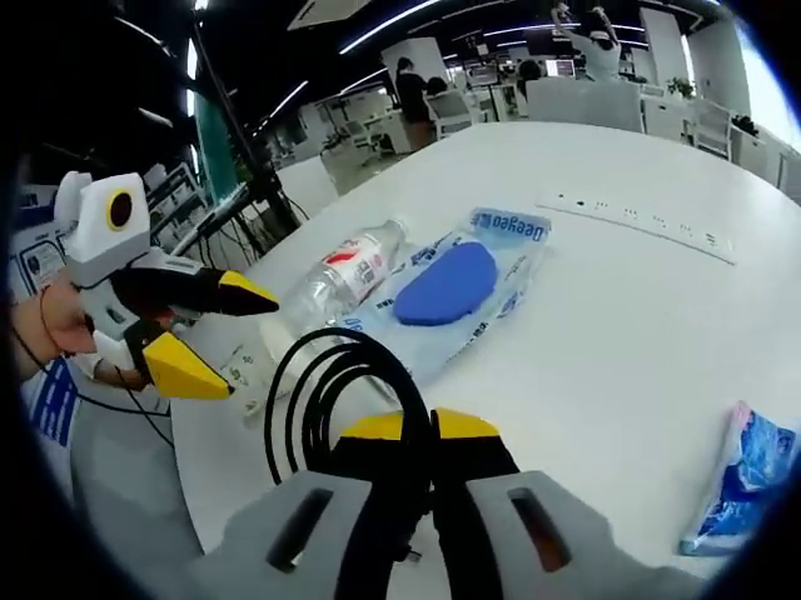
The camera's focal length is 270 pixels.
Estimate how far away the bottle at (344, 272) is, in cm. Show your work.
Actual size ≈ 5.5 cm
Endpoints: (329, 255), (365, 296)
Size in pixels = √((365 - 329)² + (296 - 255)²) = 55 px
Depth = focal length · actual size / size in pixels = 270 · 5.5 / 55 = 27.0 cm
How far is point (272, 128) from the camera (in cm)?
390.6
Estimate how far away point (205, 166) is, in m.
0.325
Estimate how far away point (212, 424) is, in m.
0.209
